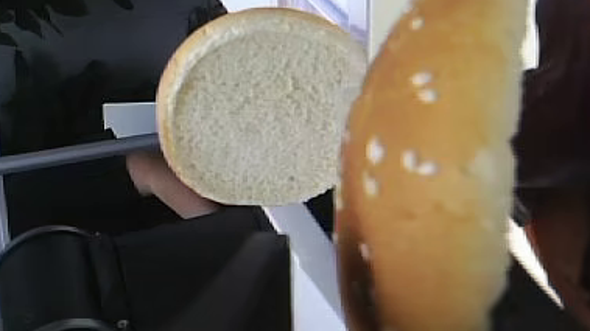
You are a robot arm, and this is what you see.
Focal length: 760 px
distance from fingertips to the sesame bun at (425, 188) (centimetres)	3.8
